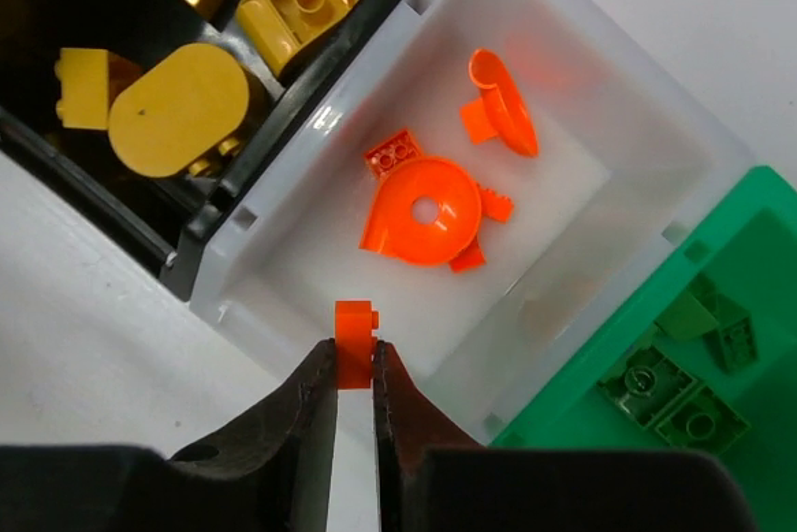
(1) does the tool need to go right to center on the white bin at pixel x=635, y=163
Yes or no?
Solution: Yes.
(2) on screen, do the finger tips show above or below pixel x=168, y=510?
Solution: Above.
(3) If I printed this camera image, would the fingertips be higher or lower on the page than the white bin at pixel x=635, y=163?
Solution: Lower.
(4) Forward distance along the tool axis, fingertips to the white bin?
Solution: About 3.9 in.
